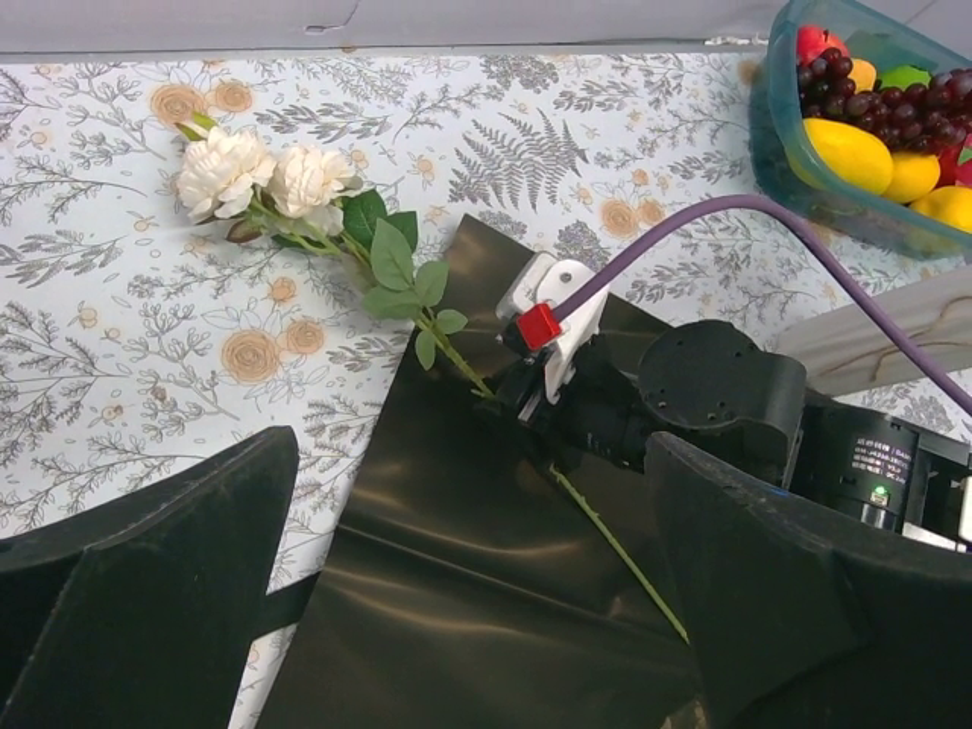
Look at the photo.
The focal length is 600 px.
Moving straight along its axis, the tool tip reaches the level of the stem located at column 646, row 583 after 3.8 in.
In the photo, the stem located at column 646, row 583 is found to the right of the gripper.
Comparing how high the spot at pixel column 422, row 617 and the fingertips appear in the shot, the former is lower.
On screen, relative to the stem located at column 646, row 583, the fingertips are higher.
